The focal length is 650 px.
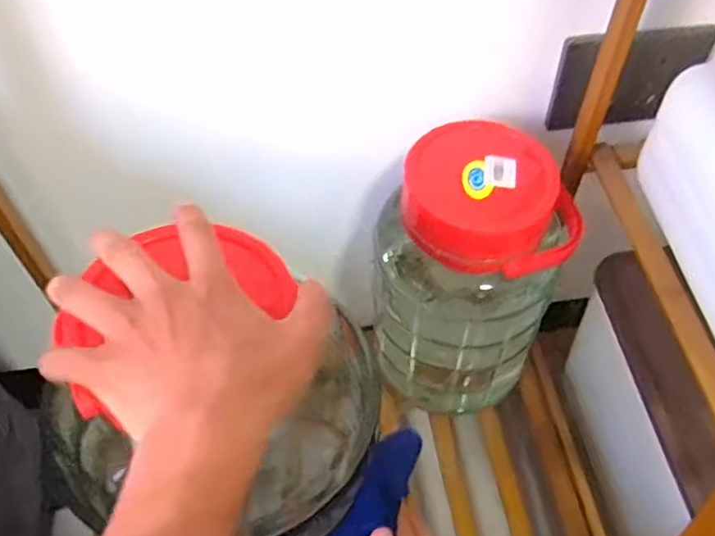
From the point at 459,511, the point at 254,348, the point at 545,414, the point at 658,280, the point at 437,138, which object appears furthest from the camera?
the point at 545,414

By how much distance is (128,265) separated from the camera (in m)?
0.358

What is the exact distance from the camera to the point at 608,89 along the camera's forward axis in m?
0.529

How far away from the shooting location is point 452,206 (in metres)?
0.511

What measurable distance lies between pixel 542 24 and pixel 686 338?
0.947 feet

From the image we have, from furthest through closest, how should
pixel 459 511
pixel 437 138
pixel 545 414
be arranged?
pixel 545 414 > pixel 459 511 > pixel 437 138

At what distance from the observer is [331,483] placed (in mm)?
434

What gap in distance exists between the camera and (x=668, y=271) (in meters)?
0.488

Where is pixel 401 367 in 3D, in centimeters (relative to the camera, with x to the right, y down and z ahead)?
(4.7, 10.4, 65.6)

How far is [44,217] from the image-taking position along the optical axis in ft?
2.015

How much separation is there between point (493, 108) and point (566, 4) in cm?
10.6

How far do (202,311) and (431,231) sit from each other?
24.2cm

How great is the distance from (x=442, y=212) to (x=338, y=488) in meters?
0.221

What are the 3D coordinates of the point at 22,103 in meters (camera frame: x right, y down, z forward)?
(-0.241, -0.115, 0.528)

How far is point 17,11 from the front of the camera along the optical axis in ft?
1.604

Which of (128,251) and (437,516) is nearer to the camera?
(128,251)

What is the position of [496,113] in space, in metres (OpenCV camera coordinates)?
(0.133, -0.140, 0.627)

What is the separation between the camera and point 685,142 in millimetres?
461

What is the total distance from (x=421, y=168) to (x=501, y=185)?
64mm

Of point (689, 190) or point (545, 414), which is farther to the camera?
point (545, 414)

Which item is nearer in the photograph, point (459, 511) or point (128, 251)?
point (128, 251)

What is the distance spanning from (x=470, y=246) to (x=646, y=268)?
0.461 ft

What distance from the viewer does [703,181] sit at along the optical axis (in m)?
0.444
